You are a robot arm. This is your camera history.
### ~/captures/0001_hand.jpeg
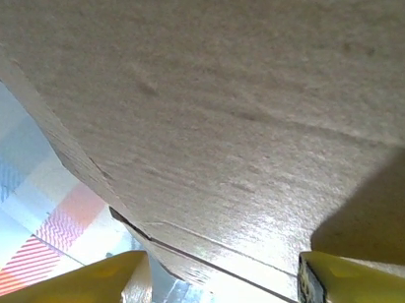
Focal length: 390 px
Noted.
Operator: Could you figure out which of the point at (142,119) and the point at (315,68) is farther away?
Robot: point at (142,119)
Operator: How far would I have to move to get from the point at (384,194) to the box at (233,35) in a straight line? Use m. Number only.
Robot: 0.042
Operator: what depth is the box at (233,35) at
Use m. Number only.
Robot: 0.065
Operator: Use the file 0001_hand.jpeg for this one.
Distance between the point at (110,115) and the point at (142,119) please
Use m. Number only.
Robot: 0.015
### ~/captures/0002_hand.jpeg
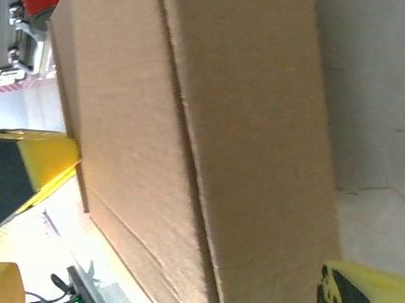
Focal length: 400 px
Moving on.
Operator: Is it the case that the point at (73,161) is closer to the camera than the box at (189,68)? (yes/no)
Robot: no
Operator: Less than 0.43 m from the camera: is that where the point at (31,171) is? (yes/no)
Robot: yes
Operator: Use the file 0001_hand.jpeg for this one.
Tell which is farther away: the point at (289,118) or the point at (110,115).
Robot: point at (110,115)
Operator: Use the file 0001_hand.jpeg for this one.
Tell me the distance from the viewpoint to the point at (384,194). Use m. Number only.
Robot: 0.074
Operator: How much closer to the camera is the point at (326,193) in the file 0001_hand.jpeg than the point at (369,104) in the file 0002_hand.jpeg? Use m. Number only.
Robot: 0.035
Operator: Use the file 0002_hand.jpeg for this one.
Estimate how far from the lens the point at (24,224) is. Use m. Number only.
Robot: 0.815
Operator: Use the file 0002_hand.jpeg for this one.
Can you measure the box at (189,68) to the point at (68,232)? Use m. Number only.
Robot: 0.559
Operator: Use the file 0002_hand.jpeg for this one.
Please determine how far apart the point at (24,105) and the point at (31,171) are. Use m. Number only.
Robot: 0.576
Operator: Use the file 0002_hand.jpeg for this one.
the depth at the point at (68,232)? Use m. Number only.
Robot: 0.595
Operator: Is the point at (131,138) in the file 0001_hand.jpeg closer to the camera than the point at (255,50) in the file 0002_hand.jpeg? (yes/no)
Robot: no
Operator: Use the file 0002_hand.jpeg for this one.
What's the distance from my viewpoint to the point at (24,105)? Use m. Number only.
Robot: 0.758
